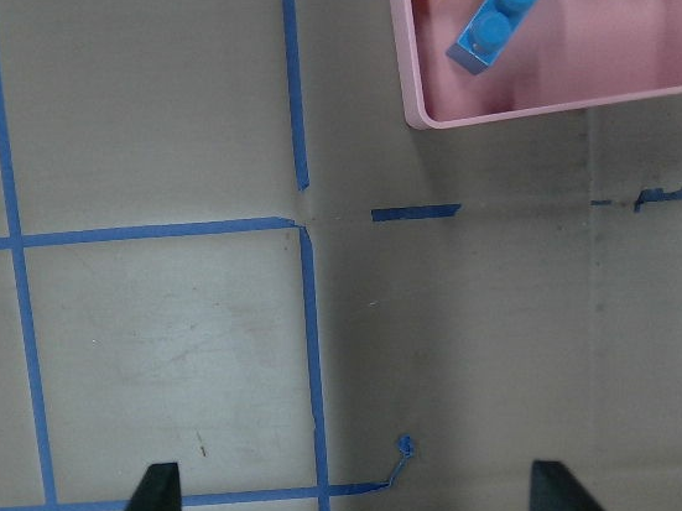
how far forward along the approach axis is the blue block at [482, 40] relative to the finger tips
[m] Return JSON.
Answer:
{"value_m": 0.263}
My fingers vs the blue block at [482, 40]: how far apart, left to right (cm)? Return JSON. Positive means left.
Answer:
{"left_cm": -10.3}
